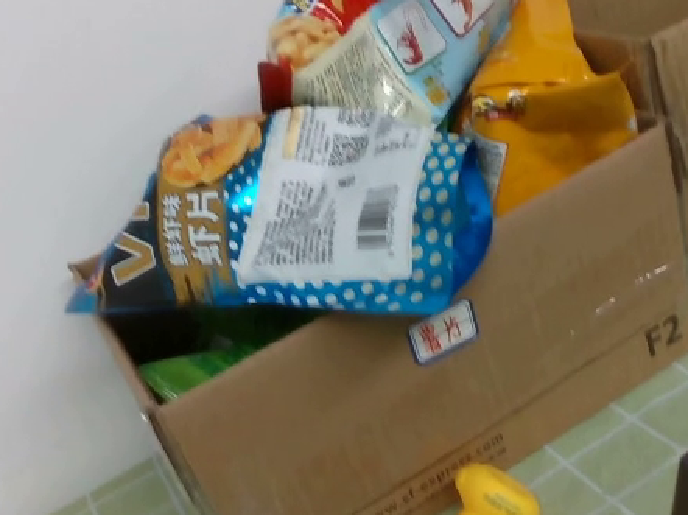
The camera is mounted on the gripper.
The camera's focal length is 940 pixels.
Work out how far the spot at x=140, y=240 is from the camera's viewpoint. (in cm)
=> Looks like 51.0 cm.
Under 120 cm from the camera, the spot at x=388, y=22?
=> yes
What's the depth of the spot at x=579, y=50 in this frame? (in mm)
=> Depth: 559 mm.
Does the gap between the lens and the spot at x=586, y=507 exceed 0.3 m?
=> yes
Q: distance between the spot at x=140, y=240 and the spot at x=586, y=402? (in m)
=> I get 0.273 m.
